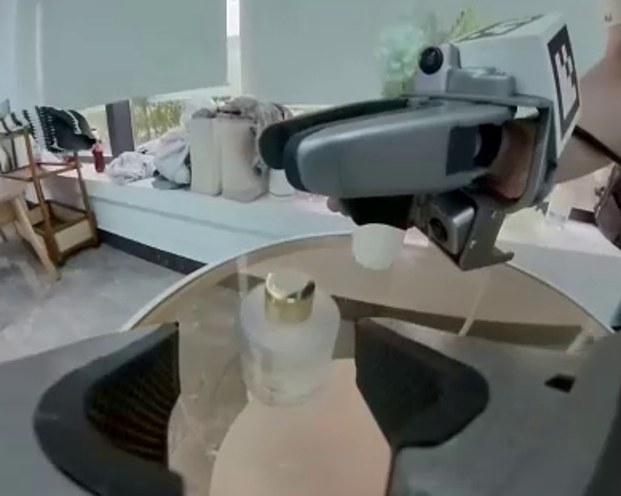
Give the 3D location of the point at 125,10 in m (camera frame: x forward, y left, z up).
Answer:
(0.569, 0.824, 1.095)

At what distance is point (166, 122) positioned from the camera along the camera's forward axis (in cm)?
105.6

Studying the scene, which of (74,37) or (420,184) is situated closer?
(420,184)

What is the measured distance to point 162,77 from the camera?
727 mm

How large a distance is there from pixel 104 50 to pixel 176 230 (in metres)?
1.065

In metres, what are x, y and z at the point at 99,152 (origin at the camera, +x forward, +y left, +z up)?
(0.884, 1.080, 0.467)

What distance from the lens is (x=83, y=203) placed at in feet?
2.924

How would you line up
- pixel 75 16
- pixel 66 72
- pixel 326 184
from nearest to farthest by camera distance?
pixel 326 184, pixel 75 16, pixel 66 72

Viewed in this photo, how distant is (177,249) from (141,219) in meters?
0.221

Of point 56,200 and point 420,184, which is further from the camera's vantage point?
point 56,200

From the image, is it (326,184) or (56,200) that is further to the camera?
(56,200)

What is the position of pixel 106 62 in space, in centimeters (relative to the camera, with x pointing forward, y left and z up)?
(71.4, 101.0, 91.8)

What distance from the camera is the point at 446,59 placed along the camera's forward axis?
9.4 centimetres

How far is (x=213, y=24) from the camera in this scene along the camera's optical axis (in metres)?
0.608

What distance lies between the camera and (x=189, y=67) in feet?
2.292

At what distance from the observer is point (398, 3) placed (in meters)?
0.527

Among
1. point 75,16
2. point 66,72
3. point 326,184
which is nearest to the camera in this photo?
point 326,184

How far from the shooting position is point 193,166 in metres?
0.692

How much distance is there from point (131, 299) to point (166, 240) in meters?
0.287

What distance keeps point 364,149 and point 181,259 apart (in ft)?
3.367

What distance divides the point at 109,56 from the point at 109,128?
1.334ft

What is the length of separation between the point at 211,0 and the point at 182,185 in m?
0.738

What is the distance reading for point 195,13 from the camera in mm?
584
